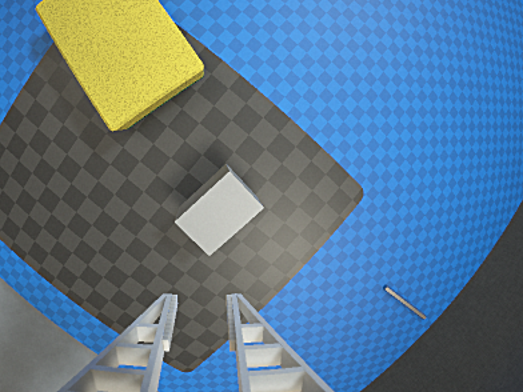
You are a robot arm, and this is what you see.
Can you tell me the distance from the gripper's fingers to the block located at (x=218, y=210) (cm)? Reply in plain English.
Straight-line range from the fingertips to the block located at (x=218, y=210): 10.0 cm.

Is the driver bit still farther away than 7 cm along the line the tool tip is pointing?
yes

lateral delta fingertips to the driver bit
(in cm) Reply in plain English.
Relative to the jaws, the side-to-side position of the driver bit is 19.8 cm right.

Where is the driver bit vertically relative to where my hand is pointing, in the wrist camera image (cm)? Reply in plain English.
In tool coordinates, the vertical delta from the gripper's pointing axis to the driver bit is 10.7 cm down.

